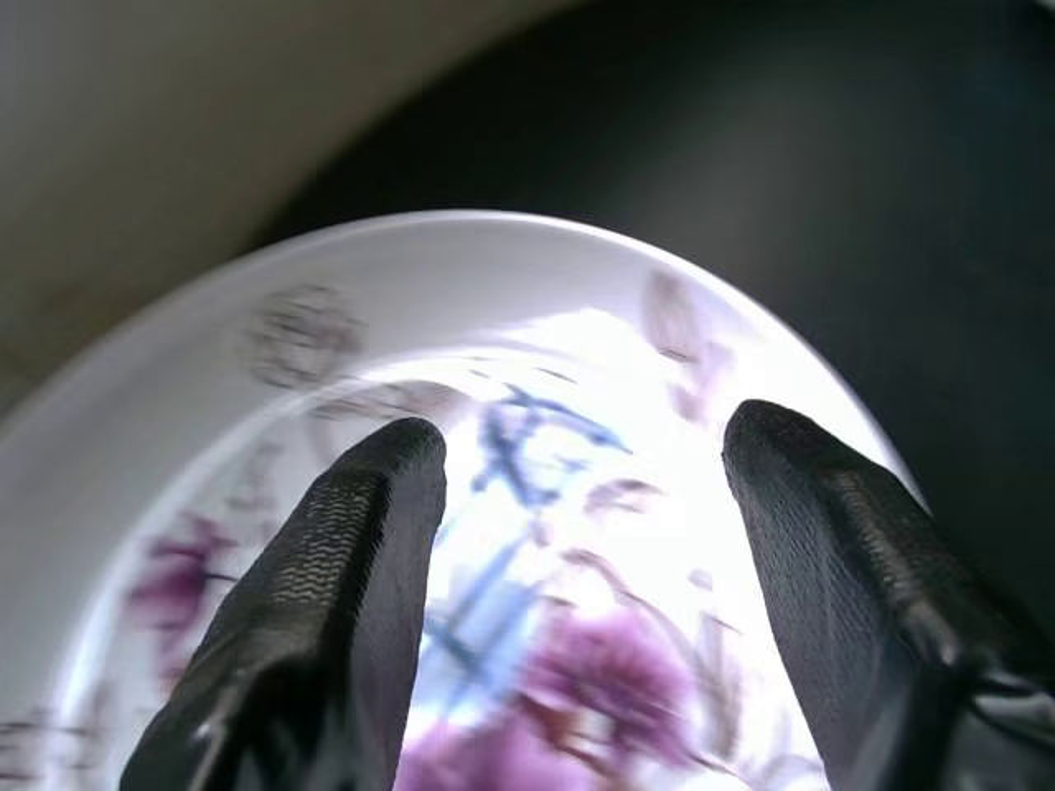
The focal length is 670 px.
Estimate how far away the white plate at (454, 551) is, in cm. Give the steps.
Physical size: about 12.6 cm
Endpoints: (454, 211), (454, 755)
Size in the image = 755 - 211 = 544 px
Depth = focal length * physical size / size in the image = 670 * 12.6 / 544 = 15.5 cm
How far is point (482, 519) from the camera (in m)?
0.157
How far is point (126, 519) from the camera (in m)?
0.164
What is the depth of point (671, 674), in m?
0.133
